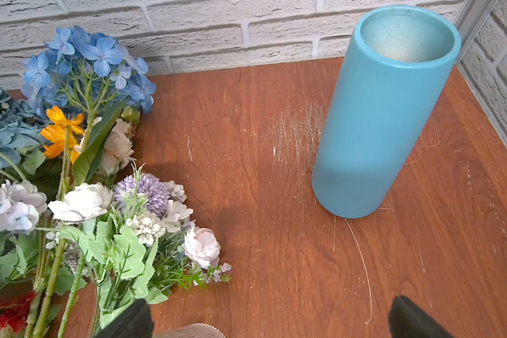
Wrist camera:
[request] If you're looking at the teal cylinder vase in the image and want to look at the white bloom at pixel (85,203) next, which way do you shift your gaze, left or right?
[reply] left
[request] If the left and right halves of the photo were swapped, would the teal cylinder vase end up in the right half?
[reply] no
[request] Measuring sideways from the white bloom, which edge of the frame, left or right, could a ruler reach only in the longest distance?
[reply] right
